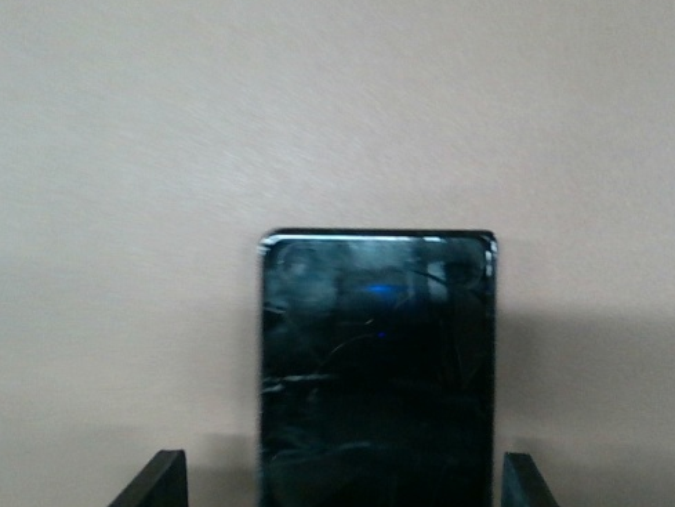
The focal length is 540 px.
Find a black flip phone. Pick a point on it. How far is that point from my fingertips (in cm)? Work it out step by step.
Where the fingertips would meet: pixel (346, 464), depth ~ 16.4 cm
Black flip phone: pixel (380, 317), depth ~ 14.9 cm
Forward = object depth - fingertip depth = 14.9 - 16.4 = -1.5 cm
Right of the fingertips ~ 1.0 cm
Down from the fingertips ~ -4.7 cm
Total distance = sqrt(forward**2 + right**2 + down**2) = sqrt((-1.5)**2 + 1.0**2 + (-4.7)**2) = 5.0 cm
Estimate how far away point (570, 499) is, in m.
0.173
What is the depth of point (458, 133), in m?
0.170
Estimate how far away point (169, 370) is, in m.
0.173
